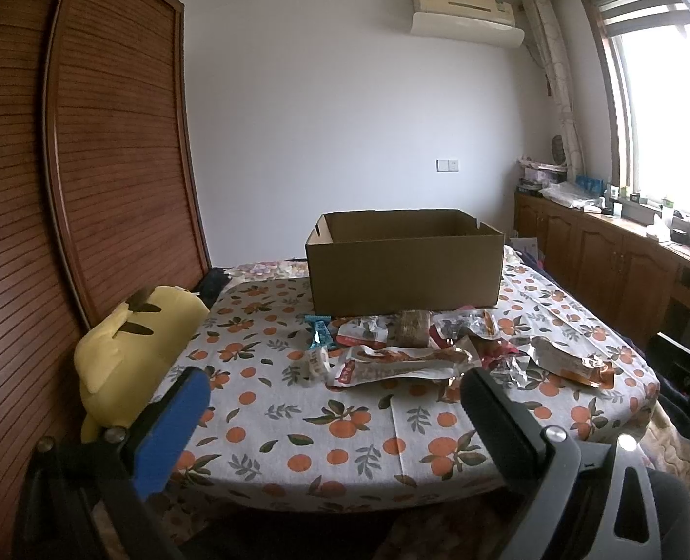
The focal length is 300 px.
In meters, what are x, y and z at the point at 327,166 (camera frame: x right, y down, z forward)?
(-0.122, -0.813, 2.036)

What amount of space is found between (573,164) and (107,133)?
8.382 feet

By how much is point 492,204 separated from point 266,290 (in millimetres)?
2138

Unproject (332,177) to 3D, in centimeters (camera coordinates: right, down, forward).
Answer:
(-8.5, -73.8, 207.2)

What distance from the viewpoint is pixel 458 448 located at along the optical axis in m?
0.23

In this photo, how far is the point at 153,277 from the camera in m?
0.84

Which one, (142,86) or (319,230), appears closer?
(319,230)

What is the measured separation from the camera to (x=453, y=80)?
1.77 metres

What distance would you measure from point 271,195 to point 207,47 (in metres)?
1.37

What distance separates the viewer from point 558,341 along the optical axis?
1.147 feet

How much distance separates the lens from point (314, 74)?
5.769ft

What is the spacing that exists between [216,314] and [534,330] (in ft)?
1.77

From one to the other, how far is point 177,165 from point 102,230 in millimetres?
518

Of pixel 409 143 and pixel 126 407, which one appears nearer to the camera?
pixel 126 407

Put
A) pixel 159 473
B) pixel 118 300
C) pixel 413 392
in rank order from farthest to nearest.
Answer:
pixel 118 300 > pixel 413 392 > pixel 159 473

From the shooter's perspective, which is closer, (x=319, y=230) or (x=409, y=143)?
(x=319, y=230)

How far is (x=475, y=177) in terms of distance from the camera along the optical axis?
2.06 meters

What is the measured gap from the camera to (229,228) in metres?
2.19

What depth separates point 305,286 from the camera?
0.60m

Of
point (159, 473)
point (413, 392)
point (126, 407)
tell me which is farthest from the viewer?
point (126, 407)

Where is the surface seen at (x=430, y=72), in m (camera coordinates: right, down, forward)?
(0.642, -1.528, 1.752)

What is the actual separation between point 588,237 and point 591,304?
38.6 centimetres

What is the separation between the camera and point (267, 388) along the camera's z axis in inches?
12.93
